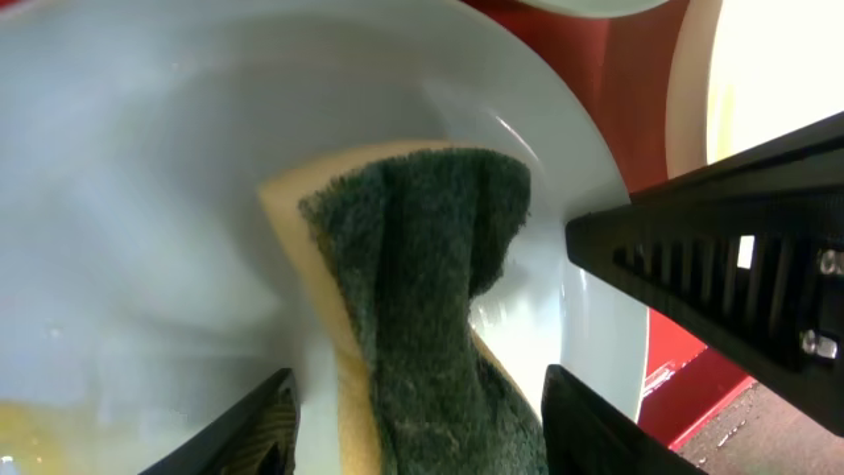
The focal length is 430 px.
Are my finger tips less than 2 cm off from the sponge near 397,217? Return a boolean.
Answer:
False
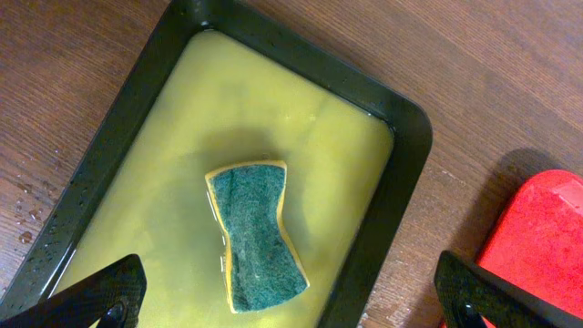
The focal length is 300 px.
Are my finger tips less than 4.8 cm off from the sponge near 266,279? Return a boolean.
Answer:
False
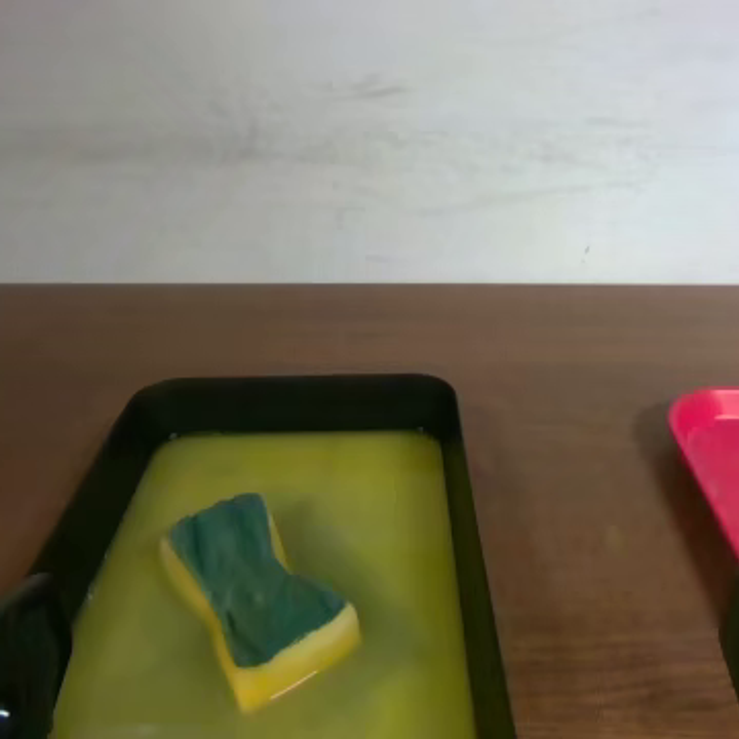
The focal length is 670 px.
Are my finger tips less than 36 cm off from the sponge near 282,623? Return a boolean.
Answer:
True
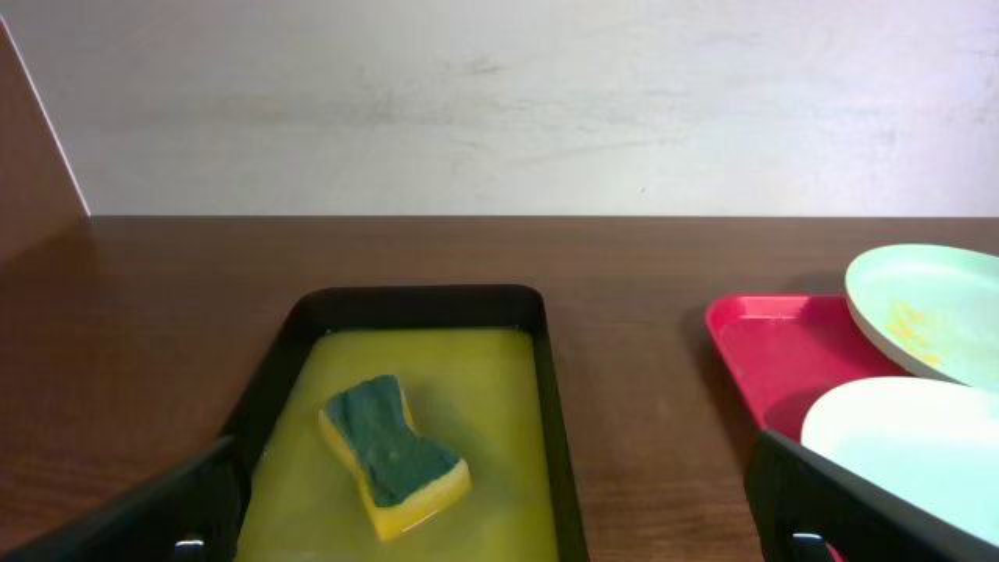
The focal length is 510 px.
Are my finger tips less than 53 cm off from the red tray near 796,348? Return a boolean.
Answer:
True
